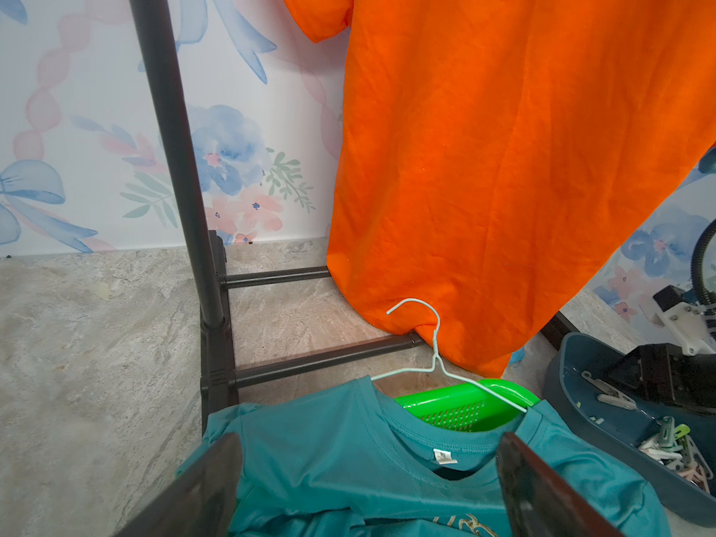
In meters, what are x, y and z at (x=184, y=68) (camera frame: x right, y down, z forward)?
(-0.230, -0.248, 0.413)

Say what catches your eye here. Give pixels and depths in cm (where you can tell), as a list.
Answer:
- green basket (467, 395): 31.5 cm
- white wire hanger (435, 358)
- teal t-shirt (318, 441): 24.5 cm

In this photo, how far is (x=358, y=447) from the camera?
254 mm

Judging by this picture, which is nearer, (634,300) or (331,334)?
(331,334)

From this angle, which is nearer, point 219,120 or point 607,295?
point 219,120

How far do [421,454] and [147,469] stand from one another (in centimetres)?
27.1

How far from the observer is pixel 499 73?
0.941 feet

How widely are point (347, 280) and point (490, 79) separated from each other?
313mm

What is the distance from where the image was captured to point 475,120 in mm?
313

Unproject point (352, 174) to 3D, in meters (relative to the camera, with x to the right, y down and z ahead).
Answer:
(-0.007, -0.124, 0.427)

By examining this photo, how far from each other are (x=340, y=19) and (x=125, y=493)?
513 mm

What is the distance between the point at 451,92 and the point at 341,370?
0.344 metres

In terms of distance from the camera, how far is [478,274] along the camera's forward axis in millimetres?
387

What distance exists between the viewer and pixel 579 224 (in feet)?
0.918

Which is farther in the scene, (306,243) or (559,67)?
(306,243)

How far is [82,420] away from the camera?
12.79 inches

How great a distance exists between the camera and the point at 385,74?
348 millimetres

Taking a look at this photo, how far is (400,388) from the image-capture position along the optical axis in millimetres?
415
